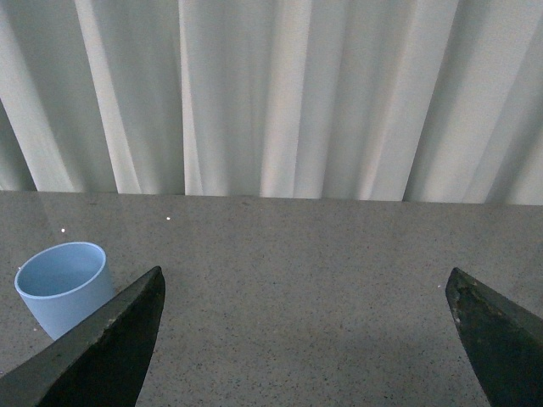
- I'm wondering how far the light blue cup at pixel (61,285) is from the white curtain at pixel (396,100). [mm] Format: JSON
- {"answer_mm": 546}
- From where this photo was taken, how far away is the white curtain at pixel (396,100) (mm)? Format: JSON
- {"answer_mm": 557}
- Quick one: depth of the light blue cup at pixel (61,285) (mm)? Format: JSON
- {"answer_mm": 373}
